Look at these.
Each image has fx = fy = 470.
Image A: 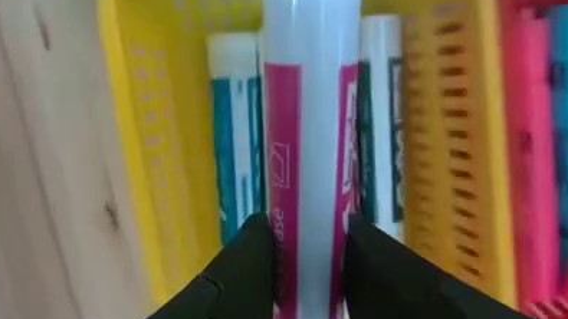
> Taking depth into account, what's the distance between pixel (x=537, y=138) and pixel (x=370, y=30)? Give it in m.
Approximately 0.078 meters.
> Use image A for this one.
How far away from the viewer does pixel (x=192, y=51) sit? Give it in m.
It's roughly 0.164 meters from the lens.
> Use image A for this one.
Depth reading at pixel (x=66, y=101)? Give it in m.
0.173 meters, roughly.
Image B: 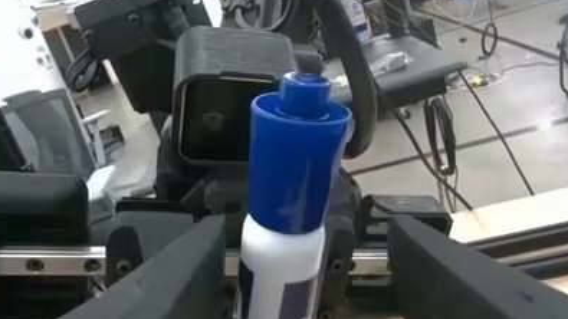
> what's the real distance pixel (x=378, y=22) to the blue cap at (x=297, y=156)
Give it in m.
1.386 meters or so.
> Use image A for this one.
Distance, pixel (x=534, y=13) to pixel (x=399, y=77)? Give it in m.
My estimate is 0.060 meters.
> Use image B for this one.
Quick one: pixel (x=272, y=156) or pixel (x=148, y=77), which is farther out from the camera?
Pixel (x=148, y=77), by depth.
